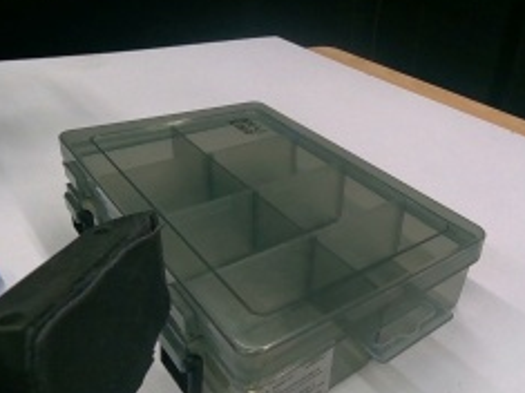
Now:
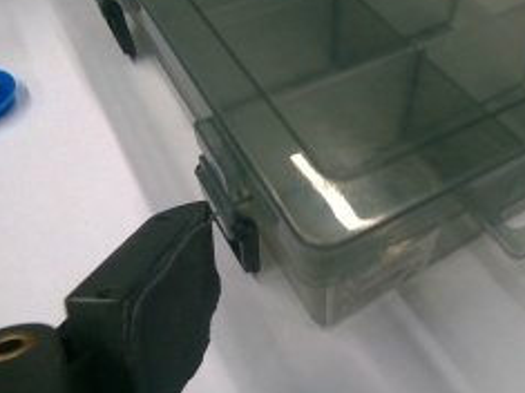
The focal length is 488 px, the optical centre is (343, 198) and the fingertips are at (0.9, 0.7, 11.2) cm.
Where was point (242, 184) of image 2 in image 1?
[195, 326]
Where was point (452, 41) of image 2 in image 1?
[336, 229]
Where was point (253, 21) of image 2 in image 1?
[197, 221]
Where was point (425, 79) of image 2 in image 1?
[318, 255]
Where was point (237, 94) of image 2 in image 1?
[194, 269]
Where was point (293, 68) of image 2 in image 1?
[228, 251]
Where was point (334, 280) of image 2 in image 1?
[259, 383]
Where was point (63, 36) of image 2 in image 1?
[34, 237]
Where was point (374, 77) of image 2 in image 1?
[283, 254]
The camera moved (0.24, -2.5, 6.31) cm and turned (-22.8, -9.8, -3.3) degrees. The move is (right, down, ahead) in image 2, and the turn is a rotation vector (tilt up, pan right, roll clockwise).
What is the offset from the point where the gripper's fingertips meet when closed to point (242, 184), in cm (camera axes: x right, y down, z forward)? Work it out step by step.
In image 1: (195, 326)
Lens distortion: small
With the camera's turn undone = (195, 326) rotated by (22.8, 9.8, 3.3) degrees = (284, 121)
Parallax in y = 121 − 184 = -63 px
Pixels from centre = 121 − 198 = -77 px
Depth = (focal length × move down − pixels from centre × move ahead) / parallax = (488 × (-2.5) − (-77) × 6.31) / (-63) = (-1220 − (-485.87)) / (-63) = -734.13 / (-63) = 11.7 cm
Right of the camera = (x − centre x) × depth / focal length = (242 − 343) × 11.7 / 488 = -2.4 cm
Down from the camera = (y − centre y) × depth / focal length = (184 − 198) × 11.7 / 488 = -0.3 cm
Offset = (right, down, depth) − fingertips = (-2.4, -0.3, 11.7) − (0.9, 0.7, 11.2) = (-3.3, -1.0, 0.5) cm
Would closing now pinch that exact spot? maybe
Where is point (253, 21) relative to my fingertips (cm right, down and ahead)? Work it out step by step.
In image 1: (197, 221)
Lens distortion: small
With the camera's turn undone = (197, 221) rotated by (22.8, 9.8, 3.3) degrees = (284, 15)
Parallax in x = 284 − 253 = 31 px
Pixels from centre = 284 − 343 = -59 px
Depth = (focal length × move right − pixels from centre × move ahead) / parallax = (488 × 0.24 − (-59) × 6.31) / 31 = (117.12 − (-372.29)) / 31 = 489.41 / 31 = 15.8 cm
Right of the camera = (x − centre x) × depth / focal length = (253 − 343) × 15.8 / 488 = -2.9 cm
Down from the camera = (y − centre y) × depth / focal length = (21 − 198) × 15.8 / 488 = -5.7 cm
Offset = (right, down, depth) − fingertips = (-2.9, -5.7, 15.8) − (0.9, 0.7, 11.2) = (-3.8, -6.4, 4.6) cm
Would closing now pinch that exact spot? no
